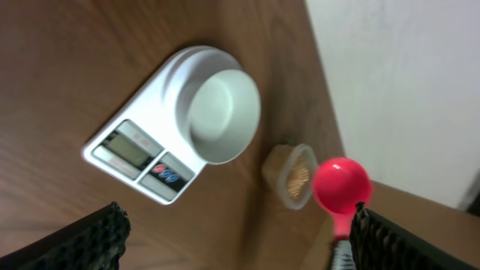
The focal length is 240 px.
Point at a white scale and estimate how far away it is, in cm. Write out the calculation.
Location: (142, 149)
Opposite edges: (128, 184), (240, 67)
Size in the image = sqrt((240 - 128)^2 + (184 - 67)^2) = 162 px
Actual size ≈ 20.3 cm
Depth = focal length * actual size / size in the image = 240 * 20.3 / 162 = 30.1 cm
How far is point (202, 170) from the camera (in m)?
0.411
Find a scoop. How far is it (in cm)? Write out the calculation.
Location: (342, 187)
Opposite edges: (322, 206), (370, 182)
Size in the image = sqrt((370 - 322)^2 + (206 - 182)^2) = 54 px
Actual size ≈ 5.9 cm
Depth = focal length * actual size / size in the image = 240 * 5.9 / 54 = 26.2 cm
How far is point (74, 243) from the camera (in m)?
0.070
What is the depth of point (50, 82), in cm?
23.4
